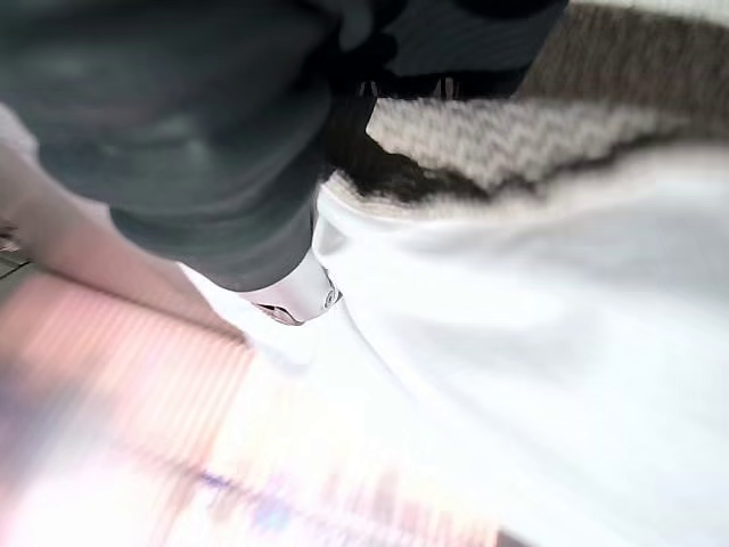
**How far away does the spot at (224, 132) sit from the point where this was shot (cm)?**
8 centimeters

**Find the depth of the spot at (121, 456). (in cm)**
154 centimeters

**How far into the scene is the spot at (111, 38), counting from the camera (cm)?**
6 centimeters

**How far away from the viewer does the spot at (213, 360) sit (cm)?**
172 centimeters

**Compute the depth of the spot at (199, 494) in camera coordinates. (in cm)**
148 centimeters

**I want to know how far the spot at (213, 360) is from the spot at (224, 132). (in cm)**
179 centimeters

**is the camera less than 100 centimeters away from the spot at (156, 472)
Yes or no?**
No

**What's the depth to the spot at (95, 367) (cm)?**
170 centimeters

